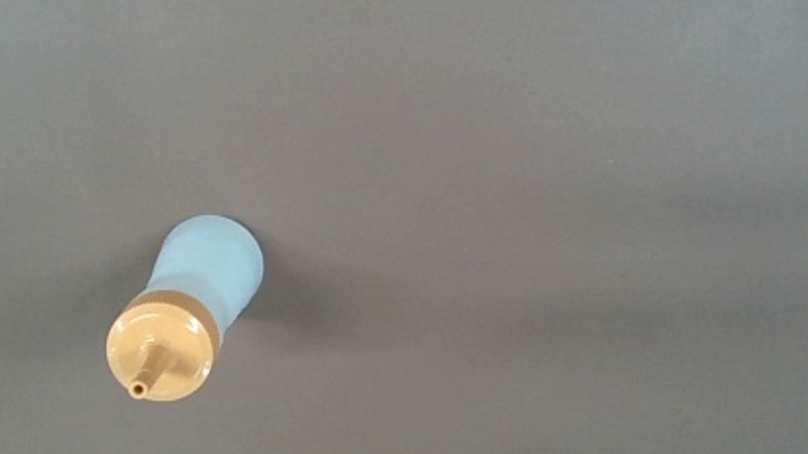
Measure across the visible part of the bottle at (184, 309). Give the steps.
Real size ≈ 4.5 cm
Opposite edges: (147, 288), (224, 332)
Apparent size = √((224 − 147)² + (332 − 288)²) = 89 px
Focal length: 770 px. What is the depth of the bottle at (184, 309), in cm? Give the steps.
Distance = focal length × real size ÷ apparent size = 770 × 4.5 ÷ 89 = 38.9 cm
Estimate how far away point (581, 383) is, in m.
0.55
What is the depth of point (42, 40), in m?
0.49
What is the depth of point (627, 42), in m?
0.49
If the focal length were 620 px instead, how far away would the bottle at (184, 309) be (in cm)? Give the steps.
Distance = focal length × real size ÷ apparent size = 620 × 4.5 ÷ 89 = 31.3 cm
